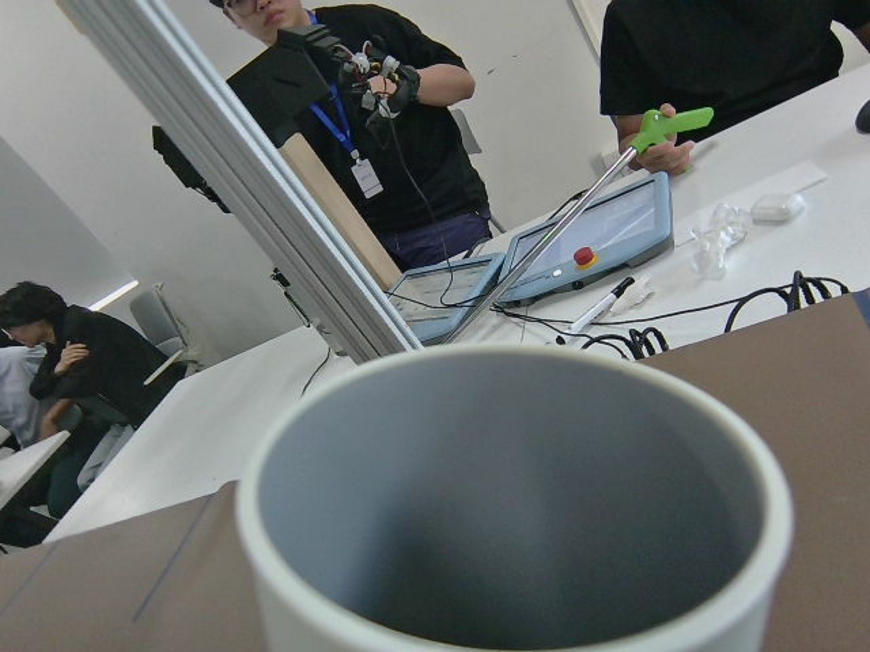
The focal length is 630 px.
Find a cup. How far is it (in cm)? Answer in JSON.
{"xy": [460, 496], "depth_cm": 14.5}
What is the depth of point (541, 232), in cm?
114.2
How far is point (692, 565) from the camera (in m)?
0.117
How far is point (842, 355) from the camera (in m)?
0.470
